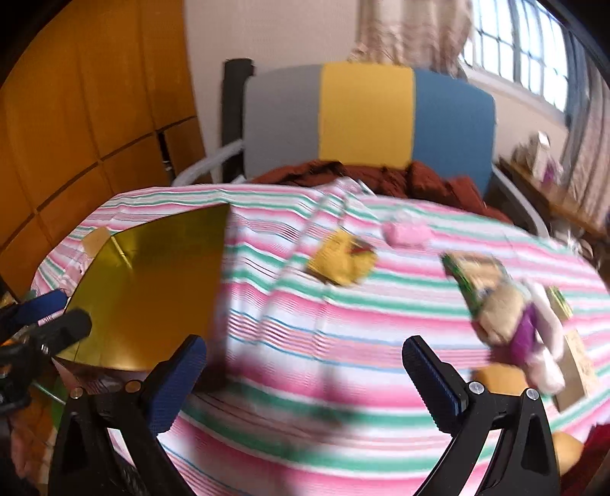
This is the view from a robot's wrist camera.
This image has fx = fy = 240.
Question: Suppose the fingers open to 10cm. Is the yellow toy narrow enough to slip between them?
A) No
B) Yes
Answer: B

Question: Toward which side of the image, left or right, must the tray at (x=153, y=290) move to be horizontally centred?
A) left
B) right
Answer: B

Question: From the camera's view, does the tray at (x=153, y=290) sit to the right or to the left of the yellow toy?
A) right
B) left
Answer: B

